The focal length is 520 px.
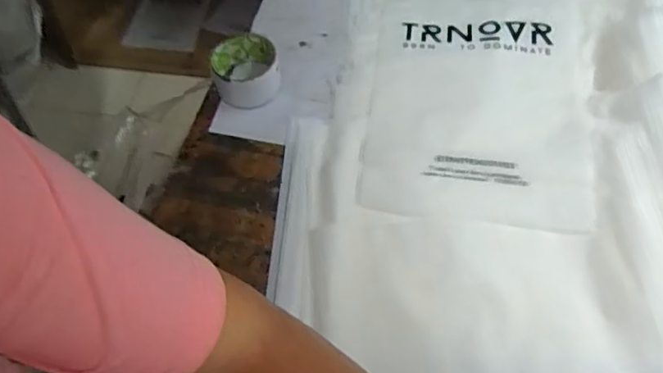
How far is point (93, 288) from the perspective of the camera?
0.260 meters

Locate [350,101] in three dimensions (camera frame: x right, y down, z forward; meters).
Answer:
(0.023, -0.103, 0.630)

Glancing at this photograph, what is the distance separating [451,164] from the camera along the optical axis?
580mm

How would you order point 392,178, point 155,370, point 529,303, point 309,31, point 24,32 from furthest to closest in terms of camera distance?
point 24,32
point 309,31
point 392,178
point 529,303
point 155,370

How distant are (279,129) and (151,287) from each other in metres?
0.362

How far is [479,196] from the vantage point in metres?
0.568

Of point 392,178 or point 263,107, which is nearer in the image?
point 392,178

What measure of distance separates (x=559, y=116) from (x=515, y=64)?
0.090 m

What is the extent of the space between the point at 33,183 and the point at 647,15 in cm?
73.0

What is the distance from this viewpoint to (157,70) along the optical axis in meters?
1.786

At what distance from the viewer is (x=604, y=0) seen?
68.8cm

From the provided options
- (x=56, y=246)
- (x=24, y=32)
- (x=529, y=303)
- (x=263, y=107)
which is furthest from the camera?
(x=24, y=32)

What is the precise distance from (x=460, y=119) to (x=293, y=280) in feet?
0.902

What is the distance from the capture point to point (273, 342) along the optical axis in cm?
31.1

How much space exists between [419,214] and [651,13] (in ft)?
1.389

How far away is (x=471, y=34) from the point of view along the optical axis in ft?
2.229

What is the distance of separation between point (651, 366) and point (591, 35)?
41.0 cm

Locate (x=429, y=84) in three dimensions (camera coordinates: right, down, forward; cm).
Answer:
(12.2, -12.6, 64.5)

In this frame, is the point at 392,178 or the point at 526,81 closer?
the point at 392,178

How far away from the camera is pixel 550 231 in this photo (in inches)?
21.64

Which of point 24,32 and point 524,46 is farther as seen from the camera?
point 24,32

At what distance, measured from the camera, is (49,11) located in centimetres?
145.4

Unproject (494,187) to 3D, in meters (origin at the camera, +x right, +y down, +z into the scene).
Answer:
(0.180, 0.001, 0.573)
